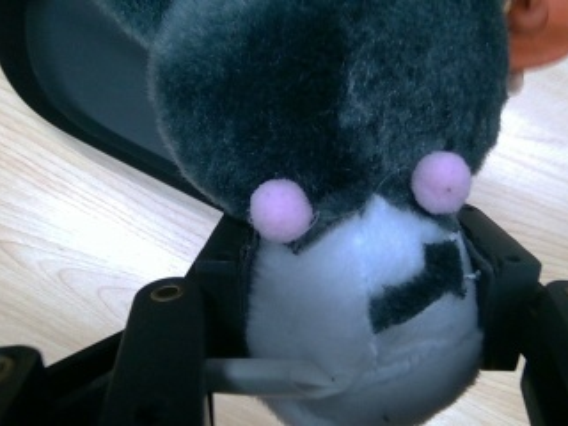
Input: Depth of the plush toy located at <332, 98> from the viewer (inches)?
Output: 2.6 inches from the camera.
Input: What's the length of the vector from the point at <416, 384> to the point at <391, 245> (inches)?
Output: roughly 1.0 inches
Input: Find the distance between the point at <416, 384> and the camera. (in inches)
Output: I'd say 2.6 inches.
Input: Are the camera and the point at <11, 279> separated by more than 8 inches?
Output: Yes
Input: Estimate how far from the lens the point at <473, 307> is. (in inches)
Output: Looks like 2.9 inches.
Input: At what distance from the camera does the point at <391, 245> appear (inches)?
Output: 2.8 inches.
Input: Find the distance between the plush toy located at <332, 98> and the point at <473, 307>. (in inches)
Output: Somewhere around 1.9 inches.
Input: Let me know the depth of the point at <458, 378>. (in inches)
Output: 2.7 inches from the camera.
